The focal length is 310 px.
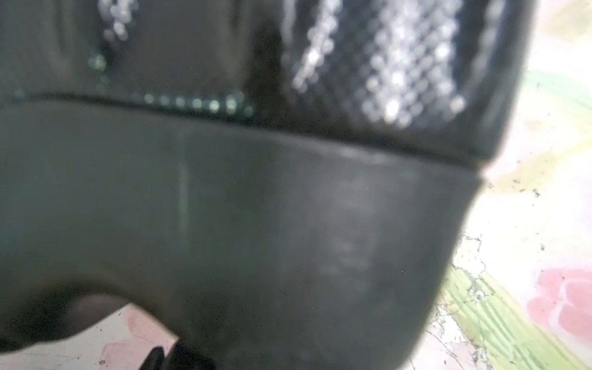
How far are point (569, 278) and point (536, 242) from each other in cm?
3.0

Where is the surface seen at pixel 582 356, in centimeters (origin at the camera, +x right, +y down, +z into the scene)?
(19.2, 11.1, 25.1)

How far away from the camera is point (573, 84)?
25.1 centimetres

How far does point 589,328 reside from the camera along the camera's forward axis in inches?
9.88

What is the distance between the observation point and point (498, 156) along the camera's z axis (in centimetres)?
25.0

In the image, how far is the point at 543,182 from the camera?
0.25 metres

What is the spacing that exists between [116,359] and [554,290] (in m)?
0.34

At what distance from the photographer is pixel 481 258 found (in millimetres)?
251

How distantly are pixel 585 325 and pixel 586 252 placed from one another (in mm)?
47

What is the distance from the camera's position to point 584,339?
0.823 ft

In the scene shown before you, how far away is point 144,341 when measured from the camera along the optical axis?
0.25 metres

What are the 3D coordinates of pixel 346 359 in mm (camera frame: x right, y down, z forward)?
(7, 26, 50)

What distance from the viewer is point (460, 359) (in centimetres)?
25.1

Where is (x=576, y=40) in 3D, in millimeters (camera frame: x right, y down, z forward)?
(187, -92, 252)

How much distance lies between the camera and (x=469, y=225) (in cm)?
25.2

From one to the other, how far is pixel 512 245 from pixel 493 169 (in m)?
0.05
